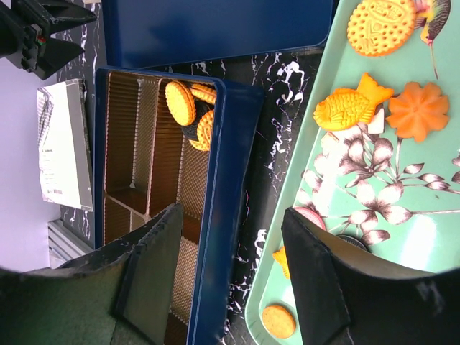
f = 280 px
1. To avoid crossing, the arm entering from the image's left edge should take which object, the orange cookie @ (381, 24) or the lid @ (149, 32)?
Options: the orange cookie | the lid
the lid
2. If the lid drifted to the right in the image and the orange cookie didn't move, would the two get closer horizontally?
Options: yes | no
yes
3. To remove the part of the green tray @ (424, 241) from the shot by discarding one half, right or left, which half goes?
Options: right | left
right
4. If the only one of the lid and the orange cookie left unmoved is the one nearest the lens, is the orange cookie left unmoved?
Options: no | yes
yes
